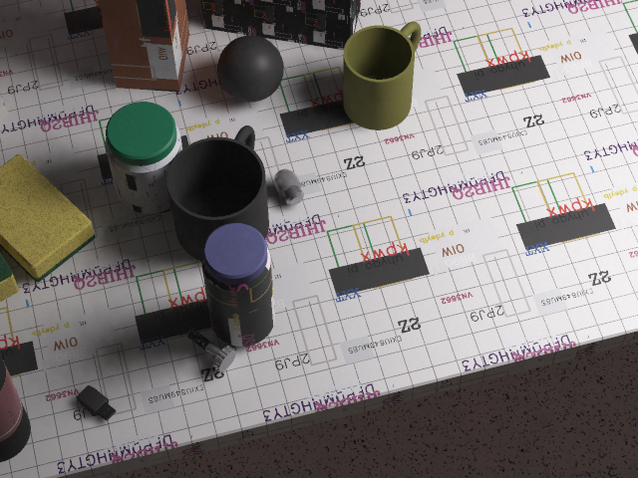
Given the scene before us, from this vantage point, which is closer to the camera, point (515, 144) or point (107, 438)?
point (107, 438)

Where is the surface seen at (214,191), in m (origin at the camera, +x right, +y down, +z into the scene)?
(-0.102, -0.046, 1.462)

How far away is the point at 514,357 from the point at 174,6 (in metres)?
0.47

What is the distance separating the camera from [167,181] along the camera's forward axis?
137.5 centimetres

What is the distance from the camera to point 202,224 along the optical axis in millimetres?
1363

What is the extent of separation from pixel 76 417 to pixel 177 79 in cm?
37.0

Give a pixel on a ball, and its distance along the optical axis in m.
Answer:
(250, 69), 1.468 m

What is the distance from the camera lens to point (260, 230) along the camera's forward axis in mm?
1412

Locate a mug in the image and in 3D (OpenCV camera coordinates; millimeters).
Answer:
(217,188), at (-99, -49, 1463)

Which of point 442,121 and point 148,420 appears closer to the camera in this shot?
point 148,420

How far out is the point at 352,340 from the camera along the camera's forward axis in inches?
54.40

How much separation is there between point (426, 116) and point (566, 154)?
0.15m

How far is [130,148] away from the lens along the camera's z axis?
4.509 feet

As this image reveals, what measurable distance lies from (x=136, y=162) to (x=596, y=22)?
0.52 metres

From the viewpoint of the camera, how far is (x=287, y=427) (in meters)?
1.36

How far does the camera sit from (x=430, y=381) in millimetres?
1360

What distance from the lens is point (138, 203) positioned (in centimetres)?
143.4

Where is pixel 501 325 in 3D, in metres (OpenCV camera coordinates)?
(0.170, 0.080, 1.388)
